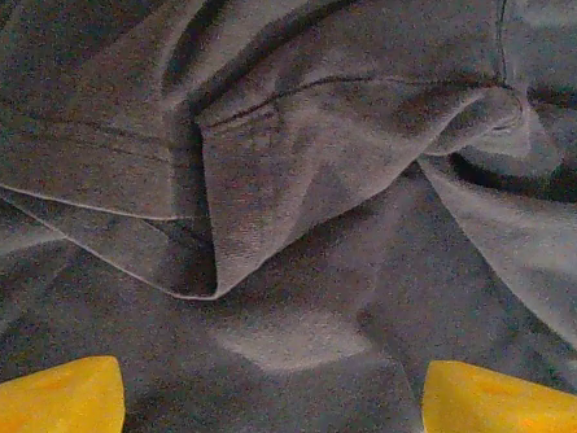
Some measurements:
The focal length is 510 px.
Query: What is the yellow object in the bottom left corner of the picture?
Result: It is one of the gripper's fingertips.
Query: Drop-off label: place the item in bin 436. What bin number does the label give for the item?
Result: Bin 436
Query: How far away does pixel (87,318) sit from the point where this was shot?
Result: 16.6 cm.
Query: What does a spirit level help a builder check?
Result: It helps check whether a surface is perfectly horizontal or vertical.
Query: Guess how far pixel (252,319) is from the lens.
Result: 17.8 cm.
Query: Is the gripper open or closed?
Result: The gripper is open.
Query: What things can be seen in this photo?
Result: Dark grey fabric, two yellow gripper fingertips
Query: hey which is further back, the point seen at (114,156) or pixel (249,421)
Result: Pixel (249,421).
